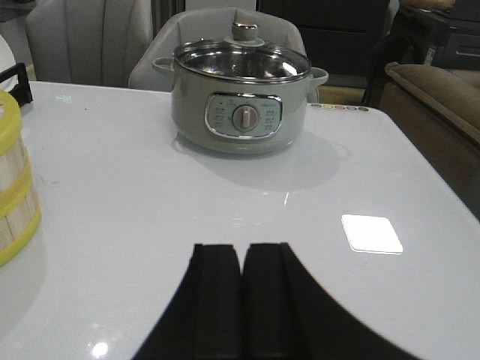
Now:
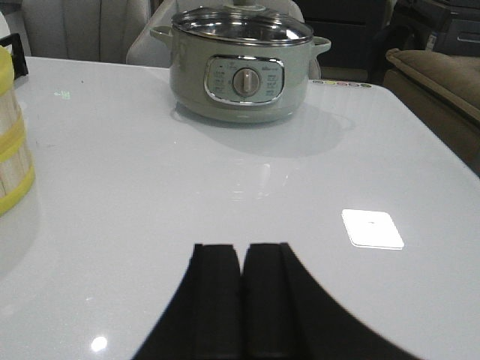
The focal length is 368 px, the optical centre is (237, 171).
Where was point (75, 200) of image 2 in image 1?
[79, 242]
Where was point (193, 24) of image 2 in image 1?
[193, 55]
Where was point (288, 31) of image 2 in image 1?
[286, 65]
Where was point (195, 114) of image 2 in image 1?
[196, 143]
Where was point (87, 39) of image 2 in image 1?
[89, 54]
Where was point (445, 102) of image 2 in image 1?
[443, 119]
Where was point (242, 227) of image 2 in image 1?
hidden
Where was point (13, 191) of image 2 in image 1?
[21, 235]
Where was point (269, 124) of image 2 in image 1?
[268, 153]
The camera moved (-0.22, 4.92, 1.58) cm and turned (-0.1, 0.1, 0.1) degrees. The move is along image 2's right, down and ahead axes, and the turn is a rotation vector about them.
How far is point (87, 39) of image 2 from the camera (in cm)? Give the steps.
Same point in image 1: (89, 54)
Lens distortion: small
Without the rotation = (89, 54) rotated by (0.1, -0.1, -0.1) degrees = (88, 53)
Parallax in y = 53 - 39 = 14 px
Pixels from centre = 53 - 171 = -118 px
Depth = (focal length × move down - pixels from centre × move ahead) / parallax = (368 × 4.92 - (-118) × 1.58) / 14 = (1810.56 - (-186.44)) / 14 = 1997 / 14 = 142.6 cm
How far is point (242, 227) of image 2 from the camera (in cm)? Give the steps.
Same point in image 1: hidden, so can't triangulate
Depth ≈ 39.7 cm
